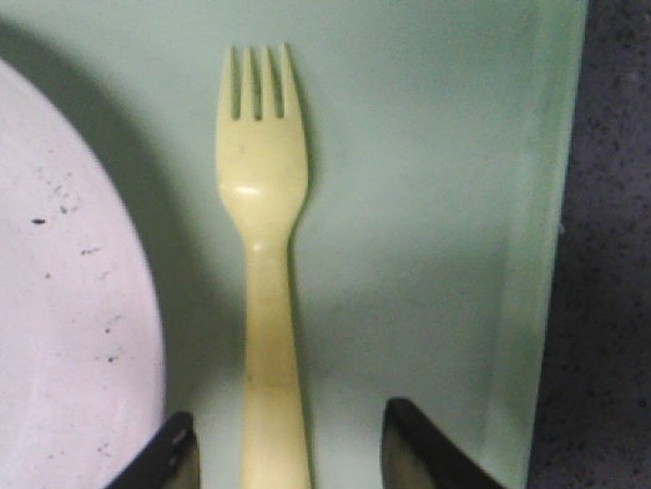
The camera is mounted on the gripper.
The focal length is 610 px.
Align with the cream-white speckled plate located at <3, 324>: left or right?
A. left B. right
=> A
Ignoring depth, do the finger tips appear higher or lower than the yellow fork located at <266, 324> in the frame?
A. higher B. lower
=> B
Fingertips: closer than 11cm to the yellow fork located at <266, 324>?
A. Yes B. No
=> A
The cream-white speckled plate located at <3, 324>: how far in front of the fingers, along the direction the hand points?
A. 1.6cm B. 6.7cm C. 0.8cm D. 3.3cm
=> B
